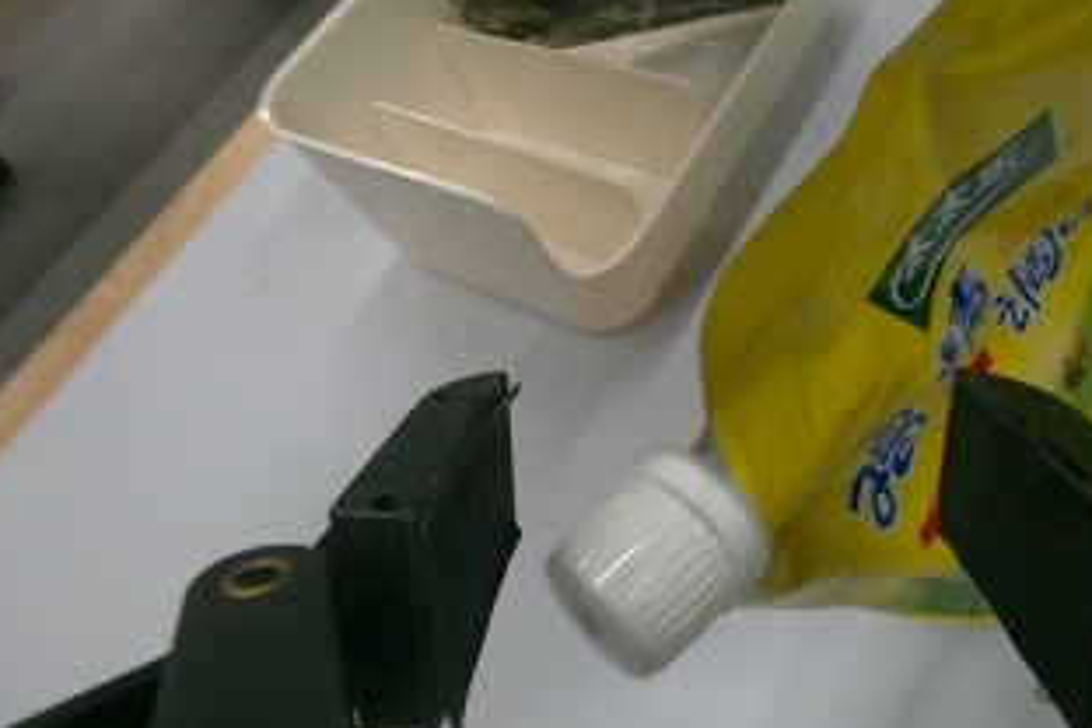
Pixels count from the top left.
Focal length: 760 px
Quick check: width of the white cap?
0.9 inches
